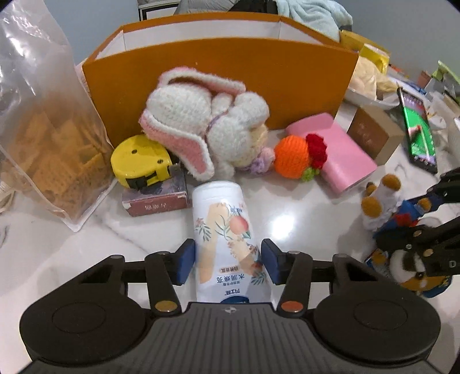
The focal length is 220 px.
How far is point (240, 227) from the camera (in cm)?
15.2
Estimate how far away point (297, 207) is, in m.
0.20
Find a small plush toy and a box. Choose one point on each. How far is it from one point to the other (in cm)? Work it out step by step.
Small plush toy: at (301, 157), depth ≈ 18.5 cm
Box: at (373, 130), depth ≈ 20.5 cm
Gap in the image plane ≈ 11.3 cm
Depth gap = 20.5 - 18.5 = 2.0 cm
Straight-line distance = √(gap in the image plane² + depth gap²) = √(11.3² + 2.0²) = 11.5 cm
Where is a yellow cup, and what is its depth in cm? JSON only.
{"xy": [371, 52], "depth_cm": 36.3}
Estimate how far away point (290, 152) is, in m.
0.19
